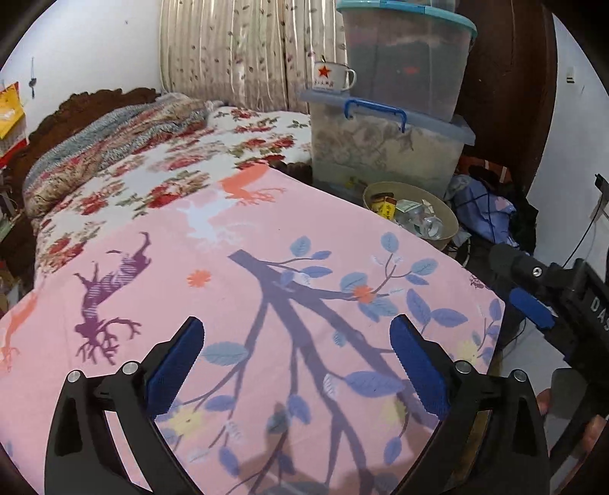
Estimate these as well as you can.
Question: the depth at the tan waste bin seen at x=449, y=225? Tell me briefly.
Answer: Approximately 42.5 centimeters.

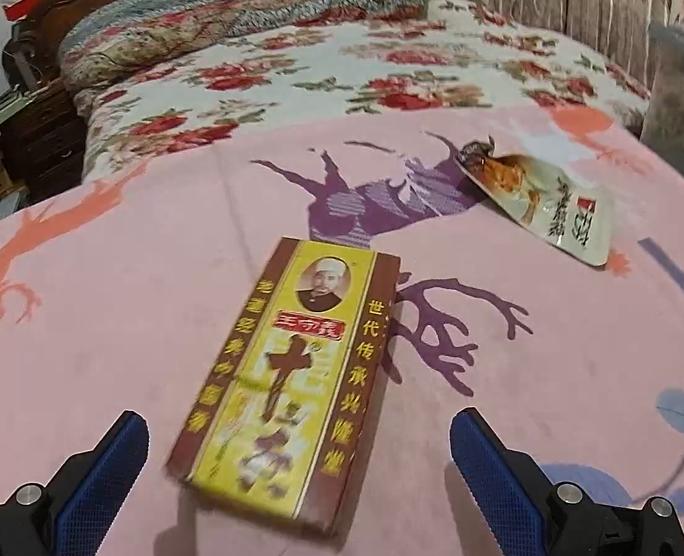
Question: the depth at the pink blanket seen at x=65, y=368? Tell me briefly.
Answer: Approximately 16.0 centimeters.

